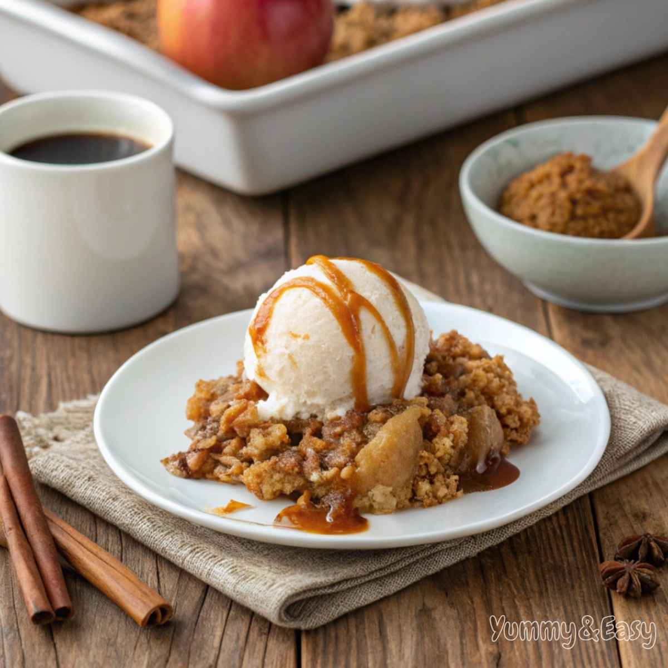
Less than 320 mm between the lens and the apple crisp dessert at column 365, row 438? (Y/N)

N

What distance separates the star anise at column 629, row 577 from the camera? Tell me briefly.

566 mm or so.

how far away is the cinnamon stick at column 109, row 575 from the camera in this shot
Tell me briefly.

It's about 567 mm away.

Give me the depth of the vanilla ice cream scoop. Tell me briefly.

Estimated at 606 mm.

What's the distance from my viewpoint to the dessert served on plate? Tell me briefly.

Estimated at 615 mm.

From where the camera is, is point column 442, row 273 the more distant one compared to point column 407, row 420? (Y/N)

Y

Quick one: depth of point column 308, row 292? Tell me briefly.

I'd estimate 610 mm.

In this picture, how far from the camera is point column 447, row 348? Tell me briefly.

It's about 654 mm away.

